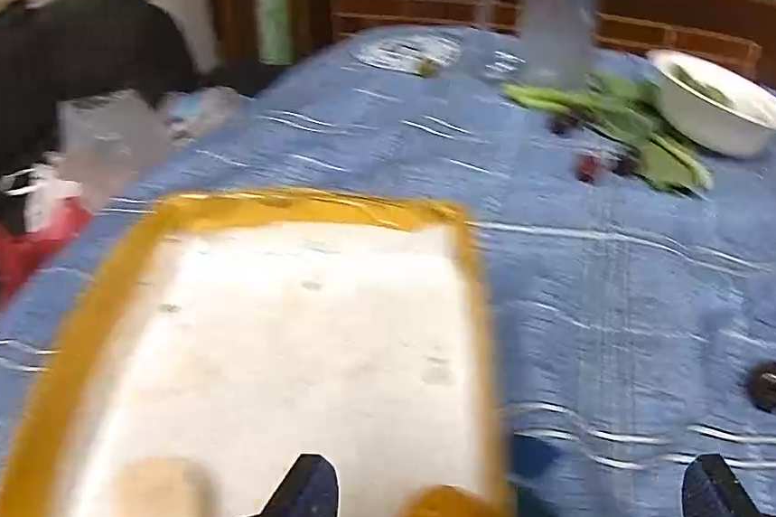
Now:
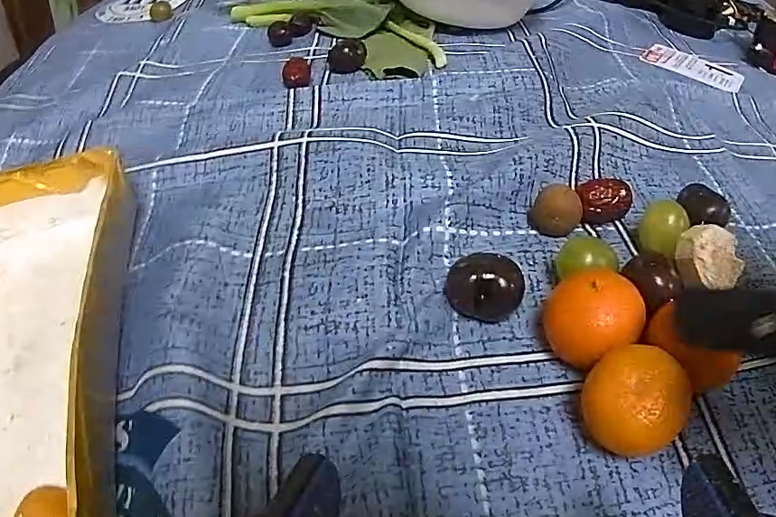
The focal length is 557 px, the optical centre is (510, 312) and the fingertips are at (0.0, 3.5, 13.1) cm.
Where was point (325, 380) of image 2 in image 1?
[663, 435]
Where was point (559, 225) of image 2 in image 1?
out of view
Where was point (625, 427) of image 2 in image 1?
out of view
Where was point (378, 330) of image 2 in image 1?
[699, 405]
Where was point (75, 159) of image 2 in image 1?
[421, 204]
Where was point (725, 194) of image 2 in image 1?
out of view
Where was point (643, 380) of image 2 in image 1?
out of view
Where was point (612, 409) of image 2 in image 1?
out of view
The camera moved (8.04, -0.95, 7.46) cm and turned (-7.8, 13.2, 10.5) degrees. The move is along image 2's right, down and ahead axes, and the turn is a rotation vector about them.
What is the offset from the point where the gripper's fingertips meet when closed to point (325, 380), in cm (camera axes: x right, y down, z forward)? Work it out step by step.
In image 1: (663, 435)
Lens distortion: too large to triangulate
Estimated depth ~ 18.1 cm
Right of the camera ~ -6.3 cm
Down from the camera ~ 2.3 cm
From the fingertips = (right, down, depth) - fingertips = (-6.3, 2.3, 18.1) - (0.0, 3.5, 13.1) = (-6.3, -1.2, 5.0) cm
If I closed now, would that point be between the fingertips? no
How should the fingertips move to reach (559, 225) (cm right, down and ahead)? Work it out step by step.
In image 1: out of view, so can't triangulate
Estimated depth ~ 23.7 cm
Right of the camera = (x - centre x) * depth / focal length = (559 - 510) * 23.7 / 557 = 2.1 cm
Down from the camera = (y - centre y) * depth / focal length = (225 - 312) * 23.7 / 557 = -3.7 cm
From the fingertips = (right, down, depth) - fingertips = (2.1, -3.7, 23.7) - (0.0, 3.5, 13.1) = (2.1, -7.2, 10.6) cm
If I closed now, would that point be between the fingertips? no
